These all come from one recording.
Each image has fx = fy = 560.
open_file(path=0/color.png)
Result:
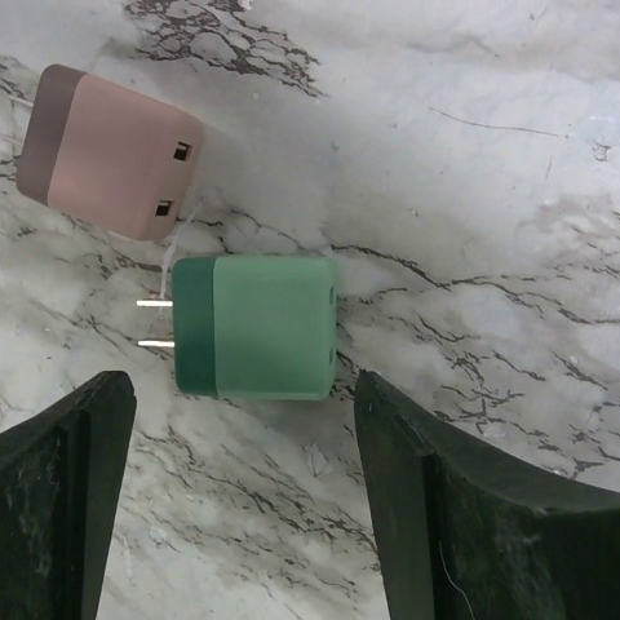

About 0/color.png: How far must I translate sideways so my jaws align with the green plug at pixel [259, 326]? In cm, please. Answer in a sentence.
It comes to 0.5 cm right.
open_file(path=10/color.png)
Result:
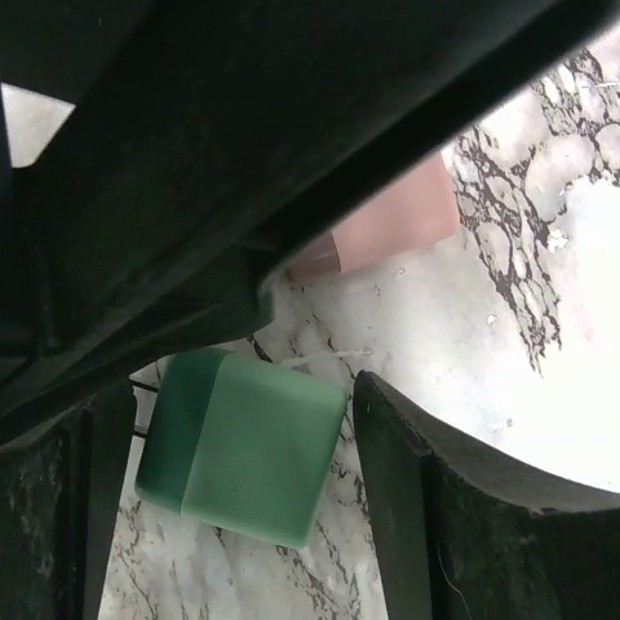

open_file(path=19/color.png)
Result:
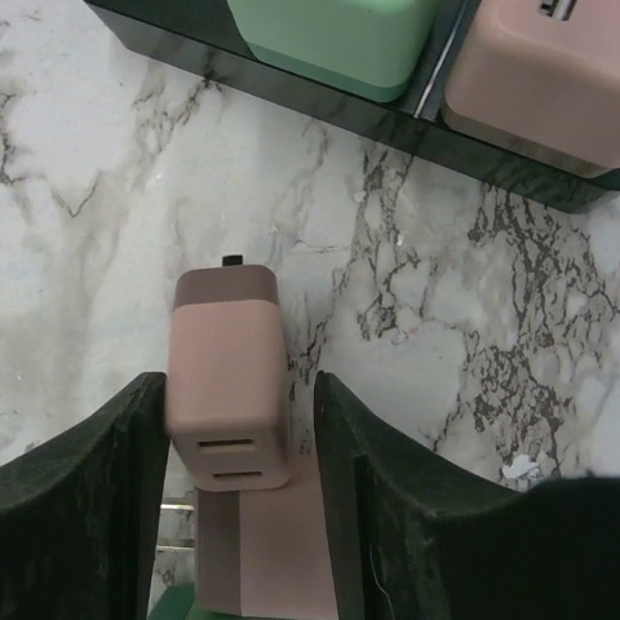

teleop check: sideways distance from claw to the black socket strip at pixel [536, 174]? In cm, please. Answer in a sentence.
That's 7.3 cm right.
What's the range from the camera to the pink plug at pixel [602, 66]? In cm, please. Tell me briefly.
Roughly 8.6 cm.
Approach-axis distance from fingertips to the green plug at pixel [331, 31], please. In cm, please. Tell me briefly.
2.9 cm.
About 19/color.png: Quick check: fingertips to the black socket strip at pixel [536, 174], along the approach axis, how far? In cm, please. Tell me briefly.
Looks like 3.2 cm.
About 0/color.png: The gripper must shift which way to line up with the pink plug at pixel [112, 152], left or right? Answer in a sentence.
For the pink plug at pixel [112, 152], it's left.
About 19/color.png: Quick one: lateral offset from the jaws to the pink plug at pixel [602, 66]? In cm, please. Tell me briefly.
Around 5.8 cm right.
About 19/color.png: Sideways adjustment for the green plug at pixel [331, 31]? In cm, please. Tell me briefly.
1.9 cm right, approximately.
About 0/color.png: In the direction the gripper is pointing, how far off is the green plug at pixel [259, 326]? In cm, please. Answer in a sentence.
The green plug at pixel [259, 326] is 1.6 cm ahead.
